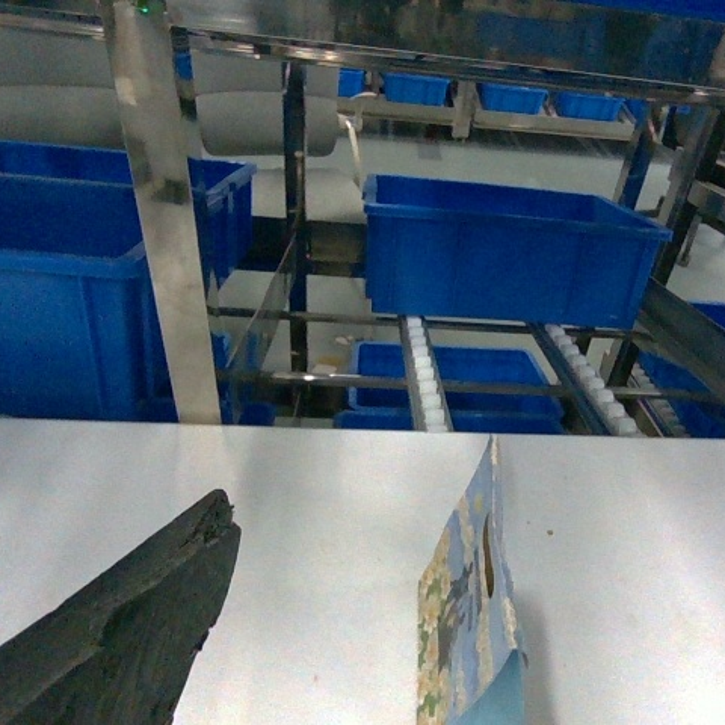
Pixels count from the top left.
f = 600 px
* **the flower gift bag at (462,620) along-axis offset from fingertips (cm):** 14
